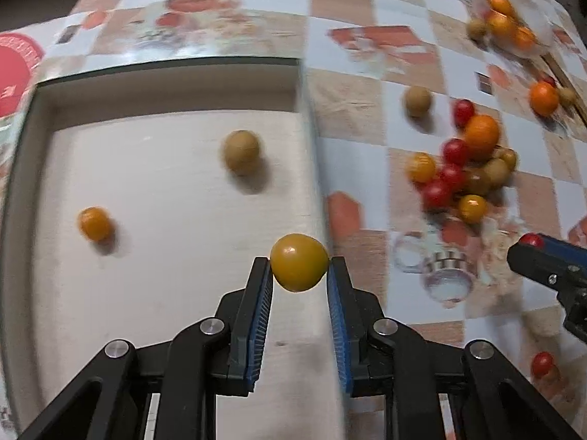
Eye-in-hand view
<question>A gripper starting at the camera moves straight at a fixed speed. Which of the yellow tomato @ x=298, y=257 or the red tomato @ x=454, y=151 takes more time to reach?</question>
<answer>the red tomato</answer>
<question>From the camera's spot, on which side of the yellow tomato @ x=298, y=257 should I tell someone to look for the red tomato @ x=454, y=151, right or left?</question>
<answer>right</answer>
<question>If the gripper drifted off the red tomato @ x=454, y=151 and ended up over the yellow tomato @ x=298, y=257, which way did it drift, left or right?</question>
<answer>left</answer>
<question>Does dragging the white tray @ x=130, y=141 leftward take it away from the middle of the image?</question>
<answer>yes</answer>
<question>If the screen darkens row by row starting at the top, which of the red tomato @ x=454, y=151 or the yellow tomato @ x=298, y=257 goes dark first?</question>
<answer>the red tomato</answer>
